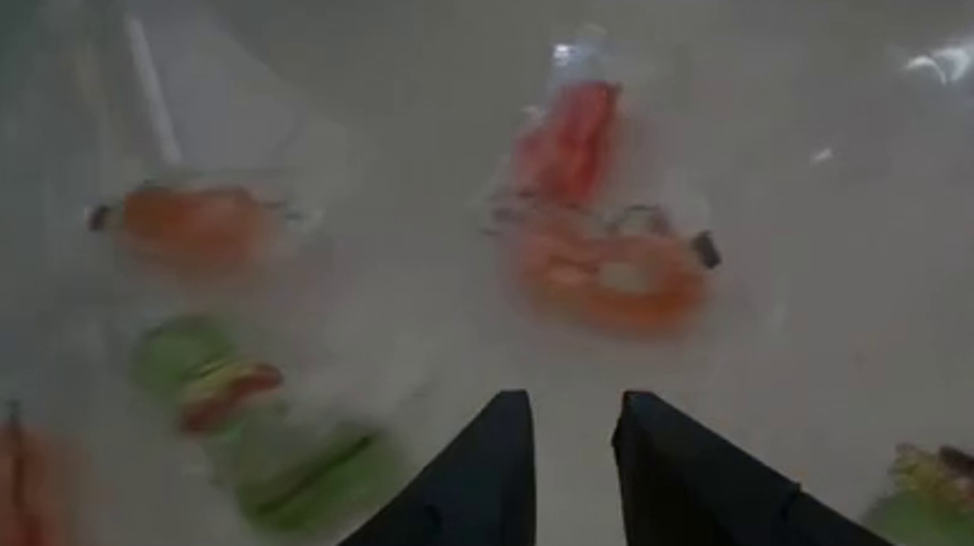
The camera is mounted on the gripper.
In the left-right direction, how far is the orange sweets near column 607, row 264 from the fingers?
Right 14 mm.
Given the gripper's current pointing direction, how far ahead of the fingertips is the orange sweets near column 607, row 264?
85 mm.
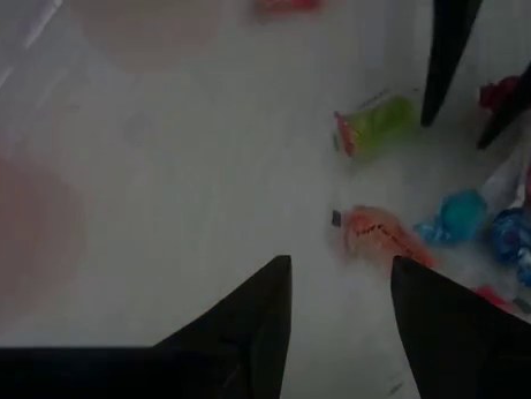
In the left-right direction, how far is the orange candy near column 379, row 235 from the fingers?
Right 23 mm.
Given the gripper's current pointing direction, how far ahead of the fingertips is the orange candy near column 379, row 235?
73 mm.
